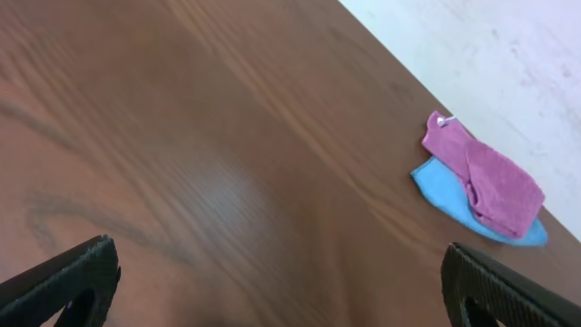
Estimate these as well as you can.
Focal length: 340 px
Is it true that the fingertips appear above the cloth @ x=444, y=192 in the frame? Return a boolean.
false

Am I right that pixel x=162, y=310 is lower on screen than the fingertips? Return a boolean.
true

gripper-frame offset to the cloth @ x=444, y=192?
right 21.8 centimetres, down 17.0 centimetres, forward 30.4 centimetres

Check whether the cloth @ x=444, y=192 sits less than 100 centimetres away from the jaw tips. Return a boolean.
true

